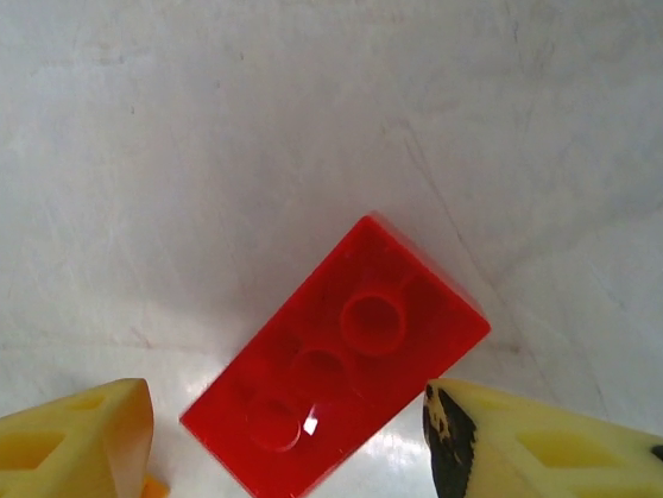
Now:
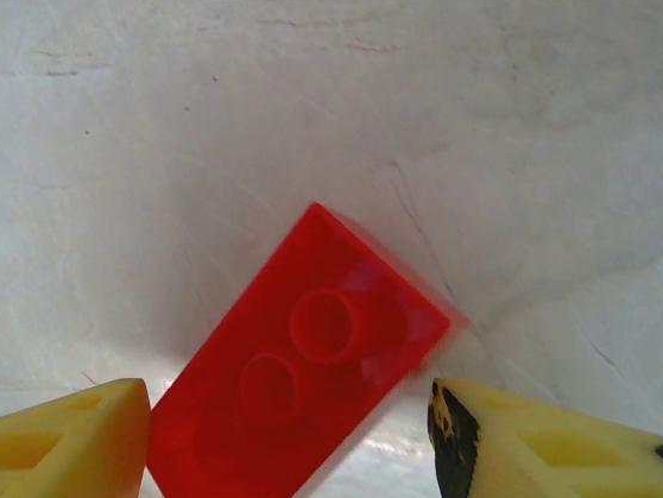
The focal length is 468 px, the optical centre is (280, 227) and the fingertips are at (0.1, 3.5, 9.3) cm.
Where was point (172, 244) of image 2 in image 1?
[208, 207]
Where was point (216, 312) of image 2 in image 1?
[247, 269]
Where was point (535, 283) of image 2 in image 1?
[545, 231]
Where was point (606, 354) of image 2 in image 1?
[620, 300]
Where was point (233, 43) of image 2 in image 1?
[258, 24]
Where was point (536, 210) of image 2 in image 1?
[543, 160]
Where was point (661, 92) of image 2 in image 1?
[660, 39]
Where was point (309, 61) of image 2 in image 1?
[326, 35]
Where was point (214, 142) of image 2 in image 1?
[243, 113]
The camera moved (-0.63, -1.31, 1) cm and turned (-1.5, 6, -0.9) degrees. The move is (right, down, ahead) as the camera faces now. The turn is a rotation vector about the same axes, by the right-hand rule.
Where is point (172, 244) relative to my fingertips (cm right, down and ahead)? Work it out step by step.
Match in image 1: (208, 207)
Lens distortion: small
With the camera's turn undone = (208, 207) rotated by (1.5, -6, 0.9) degrees = (157, 193)
Parallax in y = 193 - 244 = -51 px
Pixels from centre = 193 - 227 = -34 px
Depth = (focal length * move down - pixels from centre * move ahead) / parallax = (468 * (-1.31) - (-34) * 1) / (-51) = (-613.08 - (-34)) / (-51) = -579.08 / (-51) = 11.4 cm
Right of the camera = (x - centre x) * depth / focal length = (172 - 280) * 11.4 / 468 = -2.6 cm
Down from the camera = (y - centre y) * depth / focal length = (244 - 227) * 11.4 / 468 = 0.4 cm
Offset = (right, down, depth) - fingertips = (-2.6, 0.4, 11.4) - (0.1, 3.5, 9.3) = (-2.7, -3.1, 2.1) cm
Between the fingers? no
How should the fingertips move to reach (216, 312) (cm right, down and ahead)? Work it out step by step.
Match in image 1: (247, 269)
Lens distortion: small
With the camera's turn undone = (247, 269) rotated by (1.5, -6, 0.9) degrees = (197, 256)
Parallax in y = 256 - 312 = -56 px
Pixels from centre = 256 - 227 = 29 px
Depth = (focal length * move down - pixels from centre * move ahead) / parallax = (468 * (-1.31) - 29 * 1) / (-56) = (-613.08 - 29) / (-56) = -642.08 / (-56) = 11.5 cm
Right of the camera = (x - centre x) * depth / focal length = (216 - 280) * 11.5 / 468 = -1.6 cm
Down from the camera = (y - centre y) * depth / focal length = (312 - 227) * 11.5 / 468 = 2.1 cm
Offset = (right, down, depth) - fingertips = (-1.6, 2.1, 11.5) - (0.1, 3.5, 9.3) = (-1.7, -1.4, 2.2) cm
Between the fingers? no
